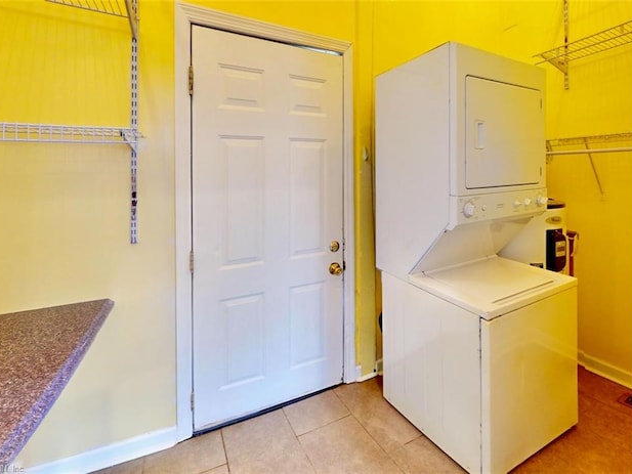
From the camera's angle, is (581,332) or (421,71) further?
(581,332)

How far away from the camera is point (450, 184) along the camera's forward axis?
4.88 feet

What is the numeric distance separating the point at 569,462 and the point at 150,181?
2.38 m

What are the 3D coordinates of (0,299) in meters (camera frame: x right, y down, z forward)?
(-1.27, 0.25, 1.35)

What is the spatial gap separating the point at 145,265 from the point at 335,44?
1618 mm

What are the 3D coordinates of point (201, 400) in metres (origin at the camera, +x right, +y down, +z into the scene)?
(-0.61, 0.87, 1.77)

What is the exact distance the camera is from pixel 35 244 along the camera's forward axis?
139 centimetres

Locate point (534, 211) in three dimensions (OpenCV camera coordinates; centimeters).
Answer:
(112, -13, 174)

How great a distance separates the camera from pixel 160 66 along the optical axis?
1.56m

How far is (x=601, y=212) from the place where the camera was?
2281 millimetres

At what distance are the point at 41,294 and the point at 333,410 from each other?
1584mm

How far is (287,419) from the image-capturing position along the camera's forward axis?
6.24 feet

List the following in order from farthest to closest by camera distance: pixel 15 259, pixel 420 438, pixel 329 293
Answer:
pixel 329 293, pixel 420 438, pixel 15 259

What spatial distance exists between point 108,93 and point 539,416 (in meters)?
2.46

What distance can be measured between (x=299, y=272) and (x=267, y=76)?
3.65 ft

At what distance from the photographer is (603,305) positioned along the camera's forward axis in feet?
7.58

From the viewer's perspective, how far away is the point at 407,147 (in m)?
1.73

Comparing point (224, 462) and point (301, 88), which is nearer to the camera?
point (224, 462)

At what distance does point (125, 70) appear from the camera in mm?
1494

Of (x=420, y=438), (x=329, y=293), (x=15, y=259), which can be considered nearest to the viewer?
(x=15, y=259)

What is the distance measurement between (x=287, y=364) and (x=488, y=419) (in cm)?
107

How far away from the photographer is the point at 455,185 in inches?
57.8

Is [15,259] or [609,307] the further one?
[609,307]
